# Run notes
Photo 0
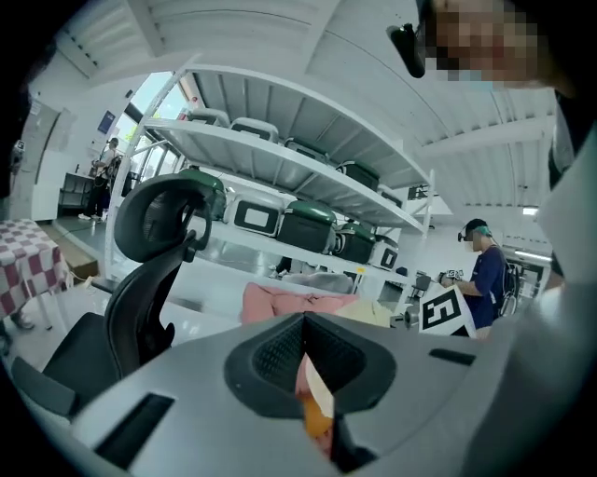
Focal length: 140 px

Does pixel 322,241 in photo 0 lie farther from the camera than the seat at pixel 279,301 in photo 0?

Yes.

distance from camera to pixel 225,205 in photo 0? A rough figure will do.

0.76 m.

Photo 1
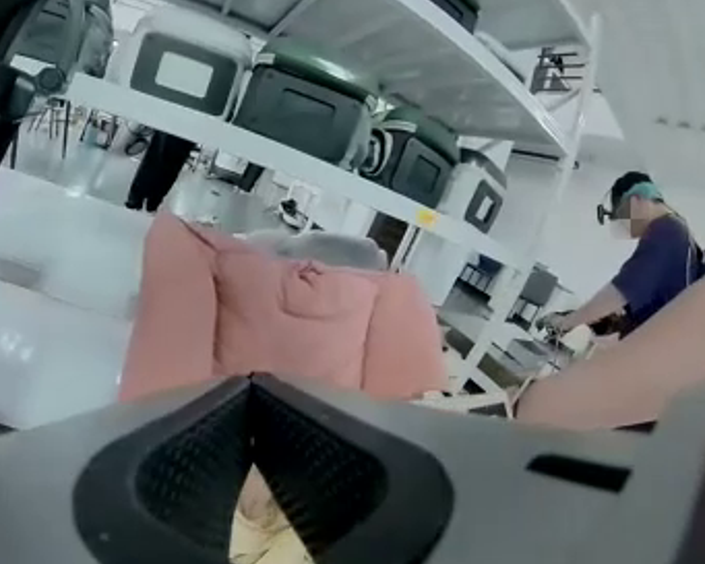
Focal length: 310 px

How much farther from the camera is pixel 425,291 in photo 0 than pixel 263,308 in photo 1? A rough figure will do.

2.25 m.

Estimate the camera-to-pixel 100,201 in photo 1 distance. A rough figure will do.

0.77 m.

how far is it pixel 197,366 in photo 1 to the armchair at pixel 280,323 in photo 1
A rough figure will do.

0.16 m.

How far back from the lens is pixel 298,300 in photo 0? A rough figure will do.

0.56 m.

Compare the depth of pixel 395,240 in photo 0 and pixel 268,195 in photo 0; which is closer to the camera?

Pixel 268,195 in photo 0.

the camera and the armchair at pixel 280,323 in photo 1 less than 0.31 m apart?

No.

